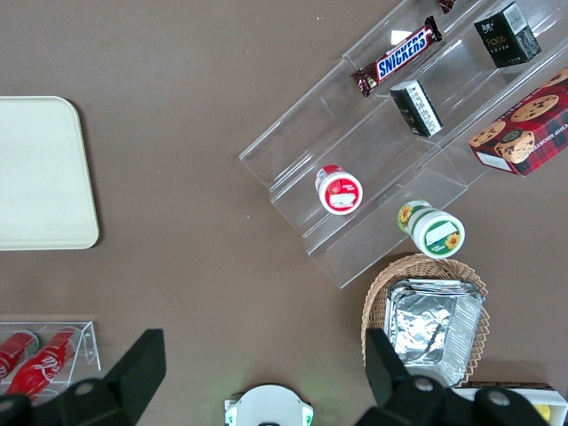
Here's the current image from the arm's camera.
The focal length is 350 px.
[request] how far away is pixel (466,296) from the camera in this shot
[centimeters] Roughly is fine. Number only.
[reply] 60
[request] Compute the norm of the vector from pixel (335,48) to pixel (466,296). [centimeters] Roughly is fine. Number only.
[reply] 46
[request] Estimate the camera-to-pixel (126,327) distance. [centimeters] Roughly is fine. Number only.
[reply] 68
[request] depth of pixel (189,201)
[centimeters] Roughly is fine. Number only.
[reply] 60
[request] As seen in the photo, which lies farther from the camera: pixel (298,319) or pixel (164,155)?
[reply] pixel (298,319)
